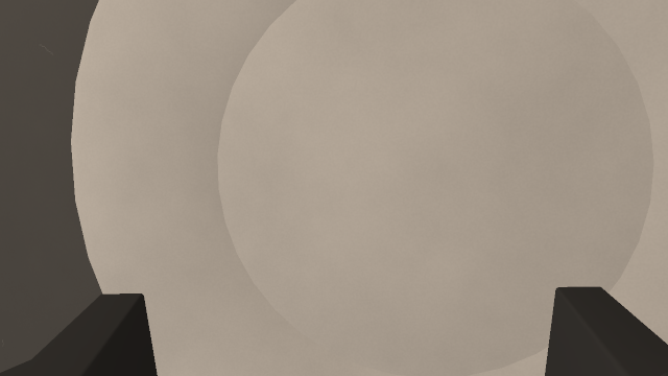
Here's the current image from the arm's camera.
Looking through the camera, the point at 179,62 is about 18.3 cm away.
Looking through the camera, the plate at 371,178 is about 18.1 cm away.
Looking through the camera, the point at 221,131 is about 19.0 cm away.
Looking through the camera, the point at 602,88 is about 16.2 cm away.
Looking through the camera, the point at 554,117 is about 16.6 cm away.
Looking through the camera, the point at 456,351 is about 18.3 cm away.
